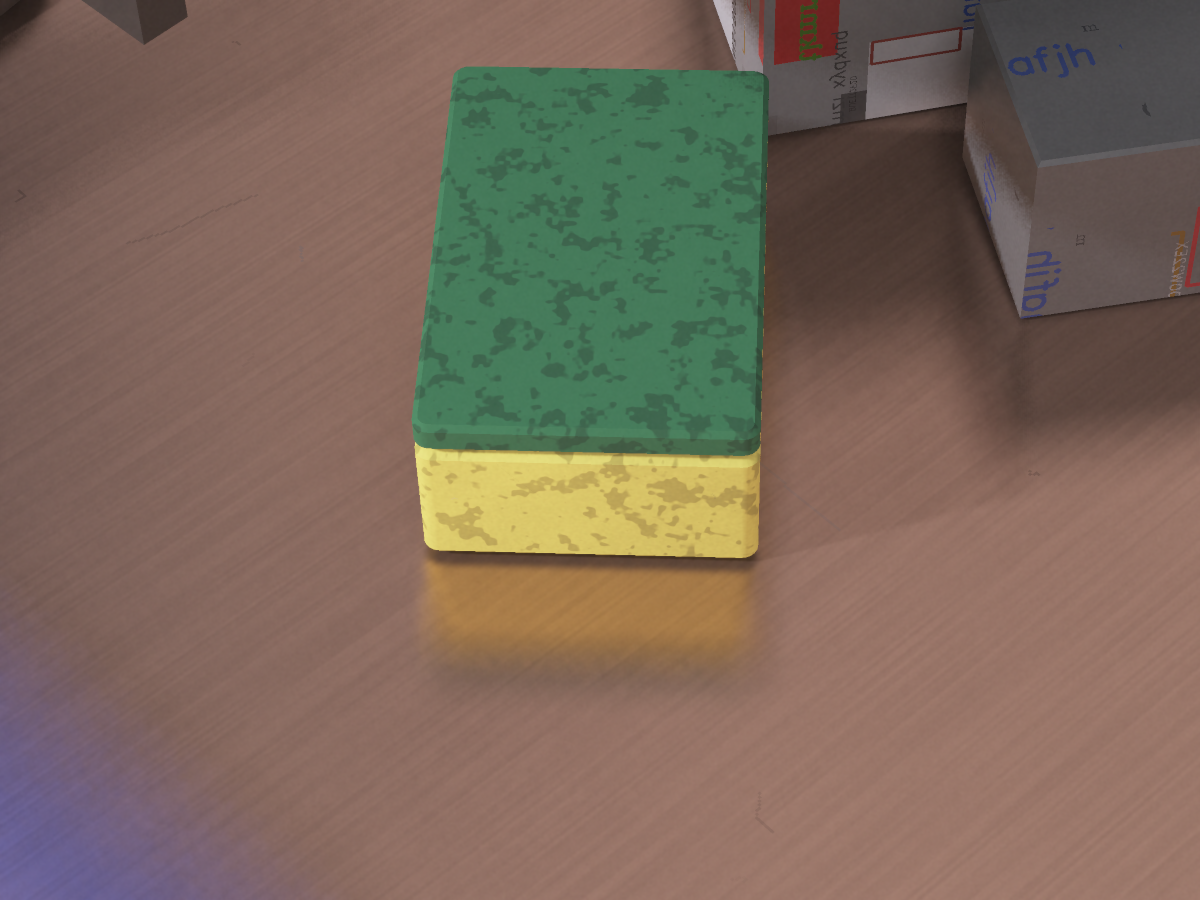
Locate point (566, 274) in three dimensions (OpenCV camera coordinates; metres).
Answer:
(-0.006, -0.030, 0.528)

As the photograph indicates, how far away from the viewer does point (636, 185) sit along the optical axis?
0.541 meters

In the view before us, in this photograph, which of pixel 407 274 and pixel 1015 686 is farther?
pixel 407 274

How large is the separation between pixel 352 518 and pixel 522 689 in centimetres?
4.8

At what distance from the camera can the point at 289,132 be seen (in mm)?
601

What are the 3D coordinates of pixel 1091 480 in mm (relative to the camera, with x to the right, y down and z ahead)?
(86, 5, 539)

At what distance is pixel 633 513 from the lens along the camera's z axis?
0.520m

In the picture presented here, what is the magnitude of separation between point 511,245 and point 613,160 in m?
0.027

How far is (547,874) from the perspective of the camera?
49.0cm

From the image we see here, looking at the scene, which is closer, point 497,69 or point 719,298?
point 719,298

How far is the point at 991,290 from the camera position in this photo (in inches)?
22.42

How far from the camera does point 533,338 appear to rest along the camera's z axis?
51.8 centimetres

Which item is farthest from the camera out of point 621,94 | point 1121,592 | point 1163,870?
point 621,94

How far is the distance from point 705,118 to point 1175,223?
8.6 centimetres

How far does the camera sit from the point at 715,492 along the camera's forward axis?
1.688ft

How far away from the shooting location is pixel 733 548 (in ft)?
1.725

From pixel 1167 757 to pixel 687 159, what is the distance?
134 millimetres

